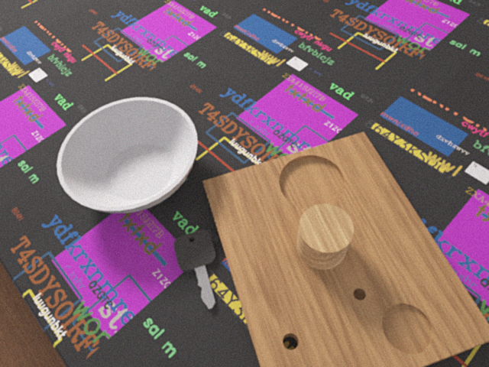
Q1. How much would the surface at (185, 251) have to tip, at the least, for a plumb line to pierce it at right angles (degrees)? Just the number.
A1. 0

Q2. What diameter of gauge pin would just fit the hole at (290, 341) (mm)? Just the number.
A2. 9

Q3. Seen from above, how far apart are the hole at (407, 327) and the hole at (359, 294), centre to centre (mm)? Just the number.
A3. 32

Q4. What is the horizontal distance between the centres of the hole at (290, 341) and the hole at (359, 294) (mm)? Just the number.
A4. 53

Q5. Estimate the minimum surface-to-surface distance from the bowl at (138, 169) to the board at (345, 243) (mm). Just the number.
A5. 13

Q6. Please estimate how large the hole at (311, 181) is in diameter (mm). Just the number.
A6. 49

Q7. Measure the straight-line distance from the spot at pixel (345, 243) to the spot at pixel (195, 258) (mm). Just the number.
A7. 105

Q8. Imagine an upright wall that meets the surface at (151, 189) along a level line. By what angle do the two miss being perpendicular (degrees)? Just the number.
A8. 1

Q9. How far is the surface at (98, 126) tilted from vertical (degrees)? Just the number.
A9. 26

